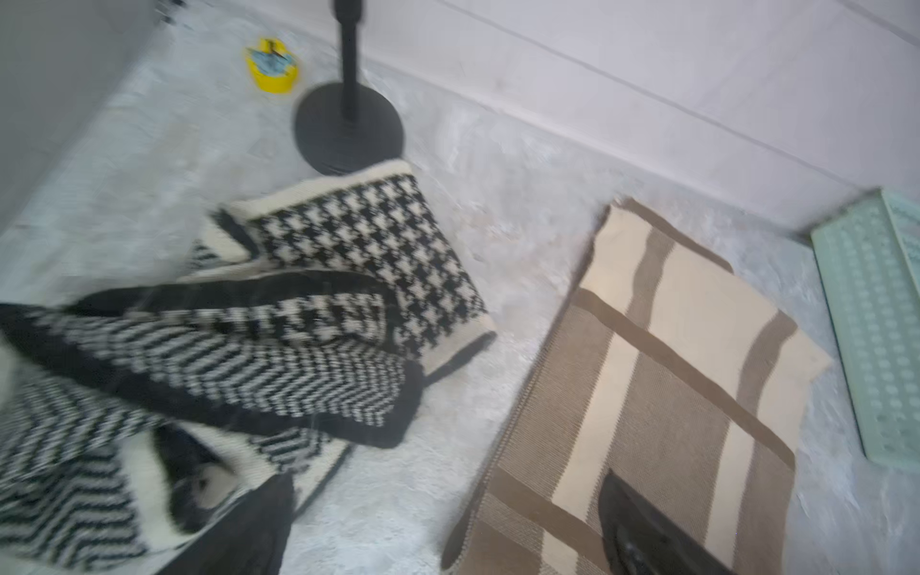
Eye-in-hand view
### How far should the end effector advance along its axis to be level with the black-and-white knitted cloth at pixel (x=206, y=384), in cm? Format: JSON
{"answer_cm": 8.0}

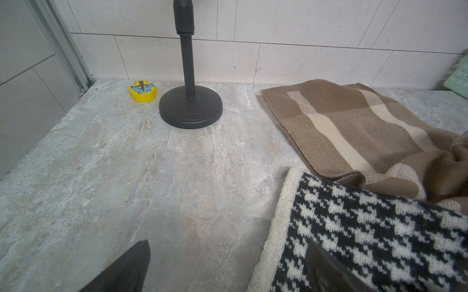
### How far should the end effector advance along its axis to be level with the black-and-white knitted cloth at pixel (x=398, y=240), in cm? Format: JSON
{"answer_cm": 4.2}

